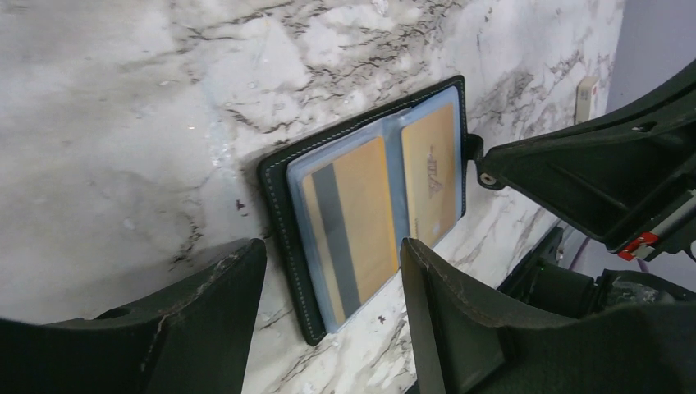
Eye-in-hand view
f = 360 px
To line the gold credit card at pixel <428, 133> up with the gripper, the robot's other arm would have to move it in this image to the left.
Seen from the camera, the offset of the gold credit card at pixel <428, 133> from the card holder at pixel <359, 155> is 1.6 inches to the right, 0.7 inches up and 1.4 inches forward.
